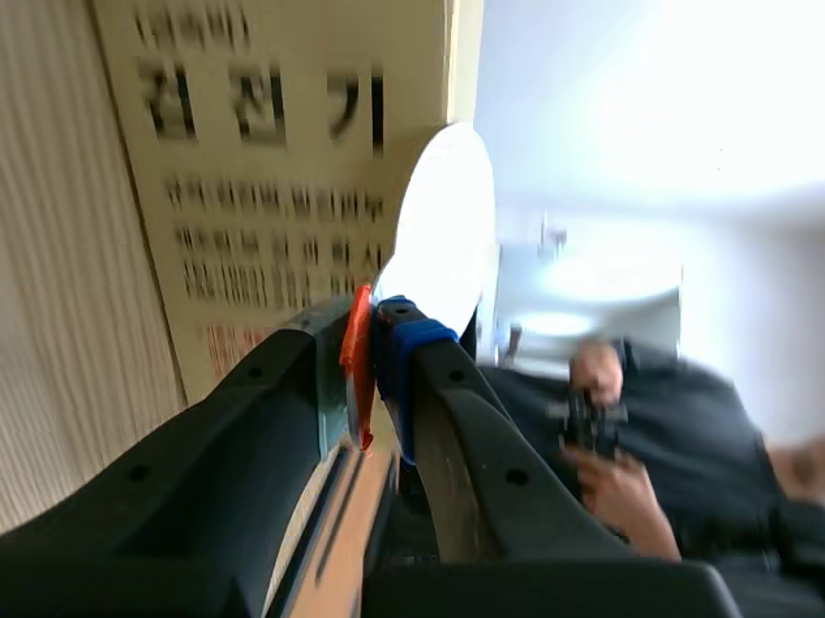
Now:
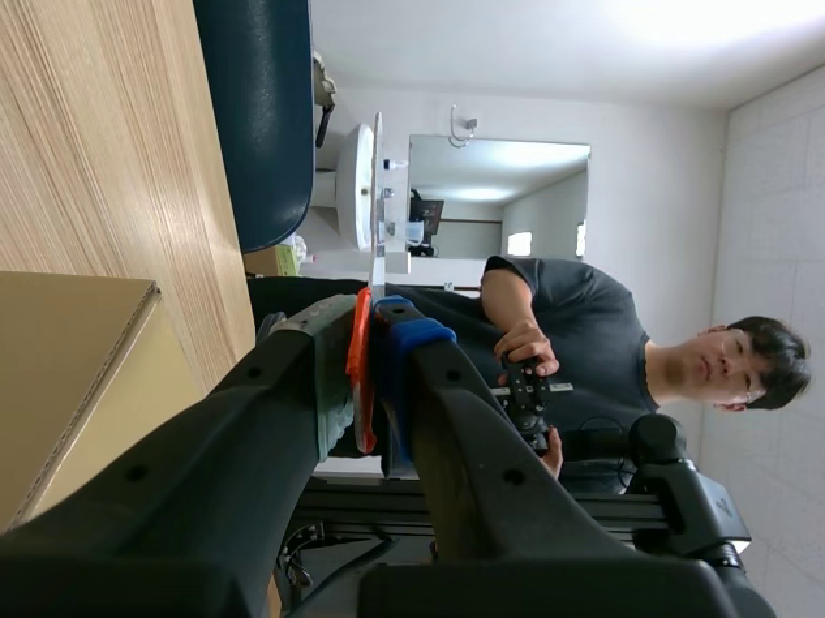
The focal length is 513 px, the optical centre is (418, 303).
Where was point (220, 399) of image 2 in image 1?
on the gripper
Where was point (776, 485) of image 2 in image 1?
out of view
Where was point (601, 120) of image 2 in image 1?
[690, 253]
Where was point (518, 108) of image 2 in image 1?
[605, 240]
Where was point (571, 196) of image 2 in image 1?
[661, 326]
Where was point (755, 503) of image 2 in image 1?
out of view
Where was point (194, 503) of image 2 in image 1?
on the gripper
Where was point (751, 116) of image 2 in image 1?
out of view
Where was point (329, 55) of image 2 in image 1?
hidden
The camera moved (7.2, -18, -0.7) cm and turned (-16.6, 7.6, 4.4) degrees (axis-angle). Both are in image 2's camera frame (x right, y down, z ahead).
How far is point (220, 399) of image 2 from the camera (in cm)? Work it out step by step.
Match in image 1: it moves with the camera, so can't triangulate
Depth by eye ≈ 7.9 cm
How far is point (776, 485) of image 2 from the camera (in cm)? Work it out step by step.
Match in image 1: out of view, so can't triangulate
Depth by eye ≈ 221.2 cm
